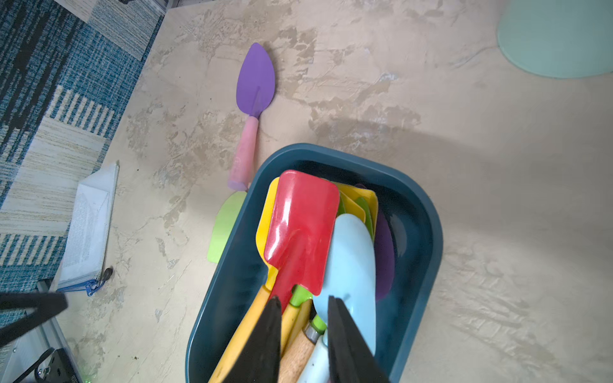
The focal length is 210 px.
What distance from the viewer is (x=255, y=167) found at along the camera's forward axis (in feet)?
1.00

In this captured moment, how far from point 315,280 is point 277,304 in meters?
0.09

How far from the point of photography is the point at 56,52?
1.514ft

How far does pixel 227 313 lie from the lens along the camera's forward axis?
0.23 meters

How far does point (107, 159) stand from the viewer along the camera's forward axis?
0.51 meters

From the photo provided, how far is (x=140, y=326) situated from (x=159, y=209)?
6.88 inches

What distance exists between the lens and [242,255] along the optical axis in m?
0.23

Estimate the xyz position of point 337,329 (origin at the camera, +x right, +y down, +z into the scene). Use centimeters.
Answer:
(1.2, 4.5, 7.5)

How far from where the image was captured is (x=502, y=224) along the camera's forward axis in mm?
179

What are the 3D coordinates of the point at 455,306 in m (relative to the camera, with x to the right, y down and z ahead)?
(0.128, 0.092, 0.181)

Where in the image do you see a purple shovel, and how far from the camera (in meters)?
(255,76), 0.330 meters

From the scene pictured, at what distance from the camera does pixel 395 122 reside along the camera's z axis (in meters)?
0.23

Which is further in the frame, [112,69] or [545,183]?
[112,69]

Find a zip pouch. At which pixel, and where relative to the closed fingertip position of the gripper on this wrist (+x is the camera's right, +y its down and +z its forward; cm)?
(90, 229), offset (-46.6, 3.1, 37.6)

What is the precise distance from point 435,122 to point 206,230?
0.32 meters

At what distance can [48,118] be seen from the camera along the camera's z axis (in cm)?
47.7

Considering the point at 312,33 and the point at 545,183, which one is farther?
the point at 312,33

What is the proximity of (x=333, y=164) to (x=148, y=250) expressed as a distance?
1.184ft

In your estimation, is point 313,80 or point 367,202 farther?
point 313,80
